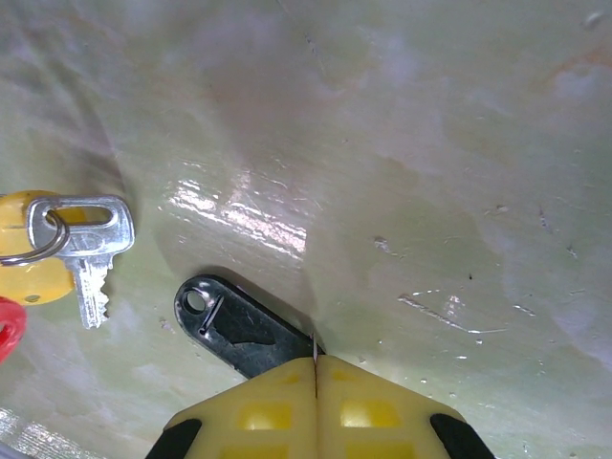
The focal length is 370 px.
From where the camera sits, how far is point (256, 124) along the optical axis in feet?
0.279

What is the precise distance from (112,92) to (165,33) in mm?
21

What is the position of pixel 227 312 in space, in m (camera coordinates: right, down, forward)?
(-0.023, 0.023, 0.104)

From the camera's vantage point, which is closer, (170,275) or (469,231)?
(469,231)

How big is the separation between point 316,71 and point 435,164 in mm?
32

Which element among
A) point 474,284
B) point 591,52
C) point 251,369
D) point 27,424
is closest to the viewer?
point 591,52

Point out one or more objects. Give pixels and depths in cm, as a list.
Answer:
- black-headed key (230, 320): 10.4 cm
- yellow-headed key (80, 234): 9.9 cm

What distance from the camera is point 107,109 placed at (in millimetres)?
94

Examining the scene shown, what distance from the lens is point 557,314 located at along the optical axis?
0.083 meters

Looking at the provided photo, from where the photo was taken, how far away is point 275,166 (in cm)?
8.8

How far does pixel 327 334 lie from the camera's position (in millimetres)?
102

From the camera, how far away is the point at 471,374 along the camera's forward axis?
0.312 feet

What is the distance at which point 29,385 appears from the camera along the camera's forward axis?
15.3cm

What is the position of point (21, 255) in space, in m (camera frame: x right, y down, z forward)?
(-0.070, 0.006, 0.090)

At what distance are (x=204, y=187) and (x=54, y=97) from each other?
0.047 m

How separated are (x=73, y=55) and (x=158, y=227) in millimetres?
47

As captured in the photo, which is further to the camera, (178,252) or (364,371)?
(178,252)

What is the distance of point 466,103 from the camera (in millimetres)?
72
